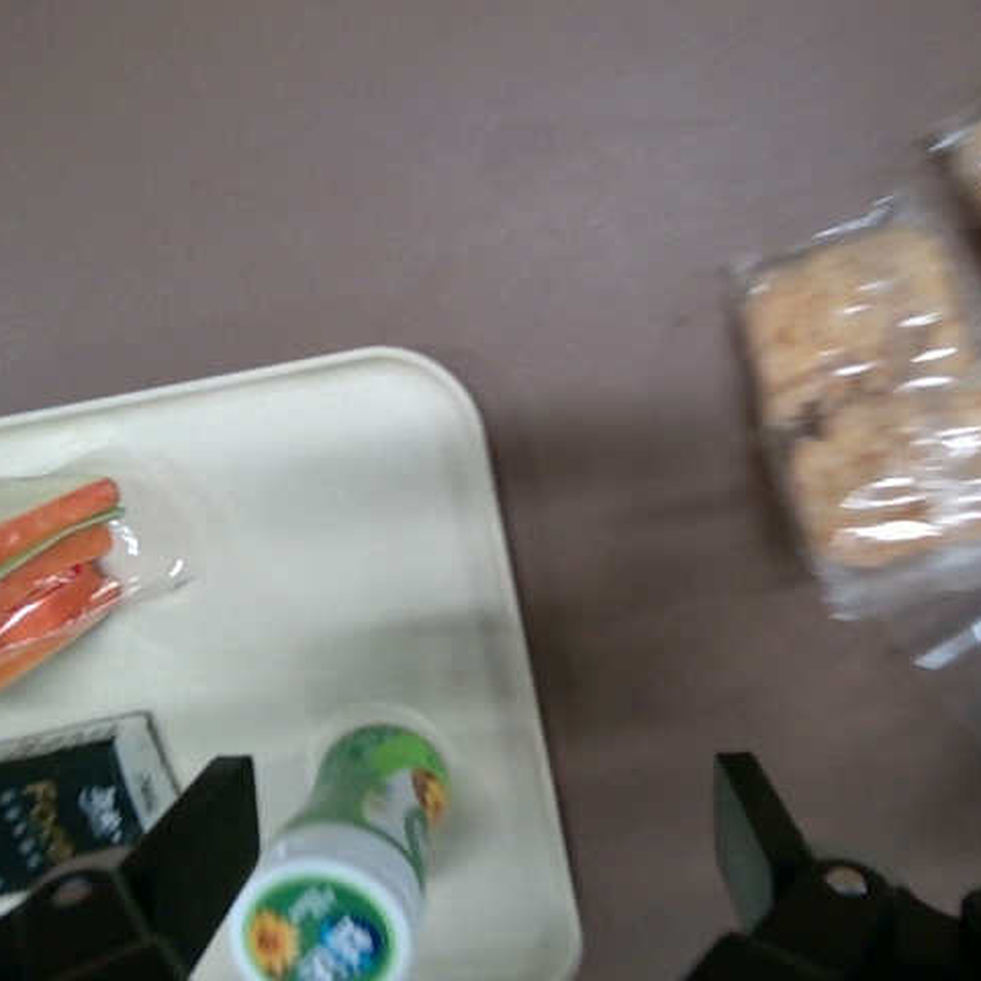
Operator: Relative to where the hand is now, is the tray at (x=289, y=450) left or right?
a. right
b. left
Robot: b
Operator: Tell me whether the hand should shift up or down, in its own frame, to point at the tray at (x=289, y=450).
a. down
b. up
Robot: b
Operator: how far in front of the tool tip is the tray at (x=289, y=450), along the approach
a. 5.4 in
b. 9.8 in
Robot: a
